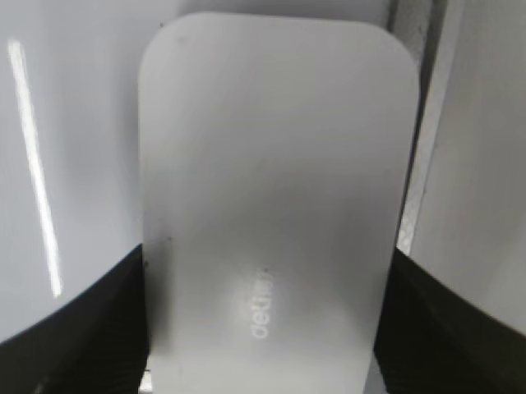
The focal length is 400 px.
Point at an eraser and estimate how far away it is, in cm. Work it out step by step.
Pixel: (272, 188)
Opposite edges: (143, 197), (402, 197)
Span in pixels = 402 - 143 = 259 px
Real span ~ 5.9 cm
Depth = focal length * real span / span in pixels = 400 * 5.9 / 259 = 9.1 cm
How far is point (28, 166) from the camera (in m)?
0.134
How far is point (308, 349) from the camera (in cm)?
10.4
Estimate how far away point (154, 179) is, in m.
0.092
